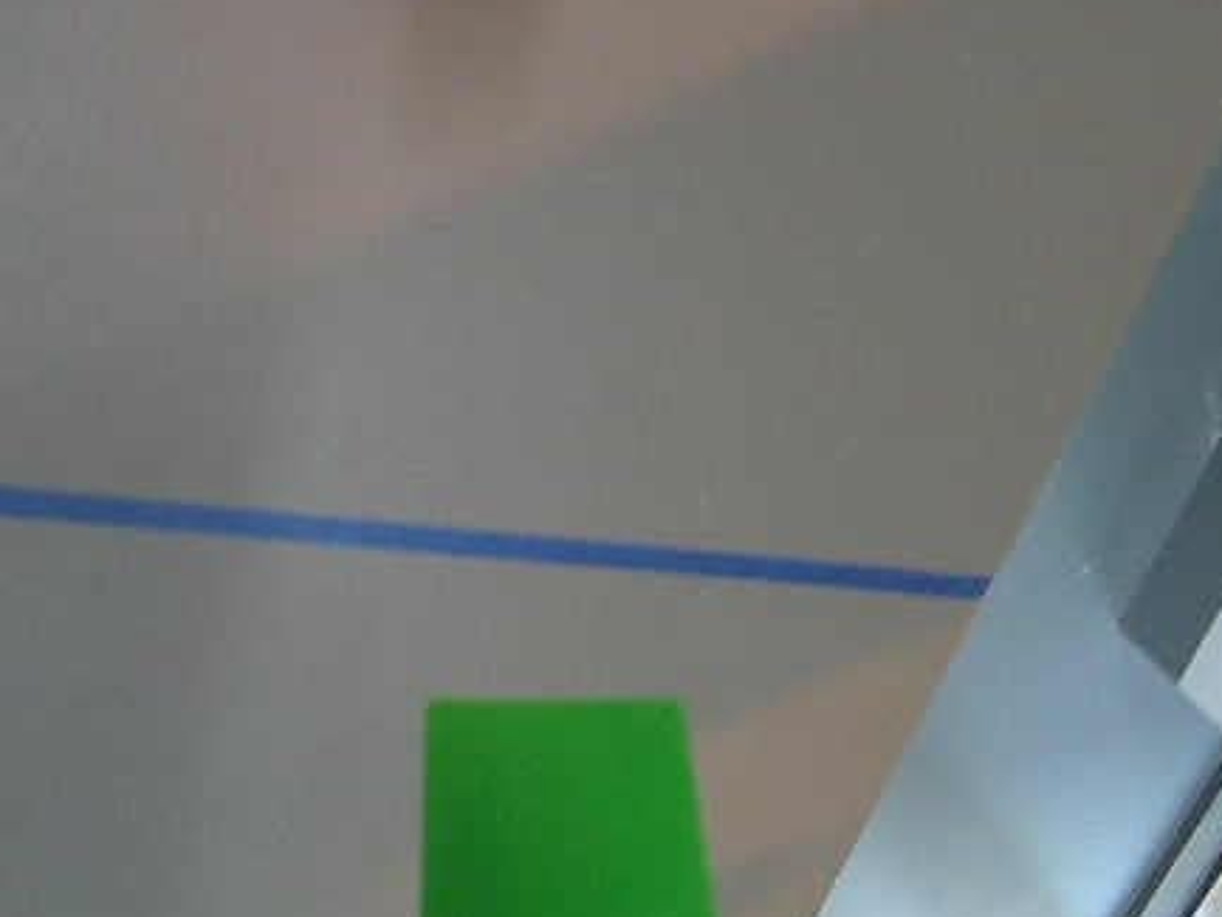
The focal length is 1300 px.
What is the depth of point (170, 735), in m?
0.429
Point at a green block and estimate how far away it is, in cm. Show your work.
Position in the image: (568, 901)
Edge pixels: (424, 885), (709, 885)
Span in the image = 709 - 424 = 285 px
Physical span: about 3.0 cm
Depth = focal length * physical span / span in the image = 1300 * 3.0 / 285 = 13.7 cm
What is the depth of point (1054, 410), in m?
0.445
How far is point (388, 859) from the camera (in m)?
0.477
